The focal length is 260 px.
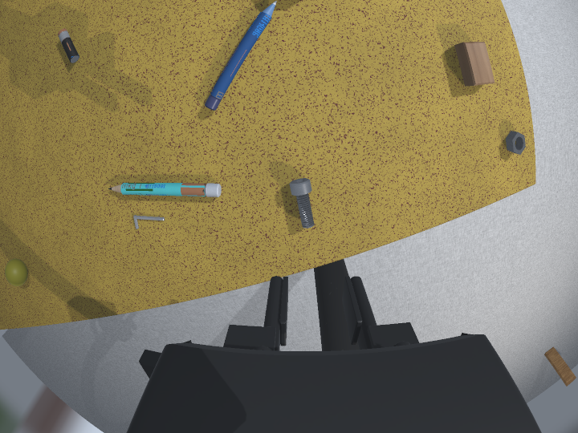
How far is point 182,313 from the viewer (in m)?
1.107

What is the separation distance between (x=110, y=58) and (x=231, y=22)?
112 millimetres

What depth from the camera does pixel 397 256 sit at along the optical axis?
96.0 cm

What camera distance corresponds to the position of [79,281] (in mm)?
249

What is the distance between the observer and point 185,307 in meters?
1.089

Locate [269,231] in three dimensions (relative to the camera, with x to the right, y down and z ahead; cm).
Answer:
(-1.6, 1.2, 21.4)

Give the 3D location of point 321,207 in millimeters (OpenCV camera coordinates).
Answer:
(26, -7, 205)

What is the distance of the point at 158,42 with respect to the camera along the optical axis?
155 mm

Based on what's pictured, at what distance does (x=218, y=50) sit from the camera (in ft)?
0.524

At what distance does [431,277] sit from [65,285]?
120.5cm

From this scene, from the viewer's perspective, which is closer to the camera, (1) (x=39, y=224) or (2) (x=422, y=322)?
(1) (x=39, y=224)

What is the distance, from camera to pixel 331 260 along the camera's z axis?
0.223 metres

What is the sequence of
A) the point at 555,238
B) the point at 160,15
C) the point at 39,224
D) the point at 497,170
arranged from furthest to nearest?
the point at 555,238 → the point at 39,224 → the point at 497,170 → the point at 160,15

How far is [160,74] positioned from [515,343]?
2.375 metres

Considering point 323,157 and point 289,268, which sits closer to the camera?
point 323,157

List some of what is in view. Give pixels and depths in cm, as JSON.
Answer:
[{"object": "block", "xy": [474, 63], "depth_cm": 14.0}, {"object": "battery", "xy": [68, 46], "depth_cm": 13.9}, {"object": "pen", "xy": [169, 189], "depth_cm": 19.1}, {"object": "ball", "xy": [16, 272], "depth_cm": 22.0}, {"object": "nut", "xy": [518, 142], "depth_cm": 17.0}, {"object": "bolt", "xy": [303, 200], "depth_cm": 19.1}]

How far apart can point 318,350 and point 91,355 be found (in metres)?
1.732

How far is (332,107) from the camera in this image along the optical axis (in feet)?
0.576
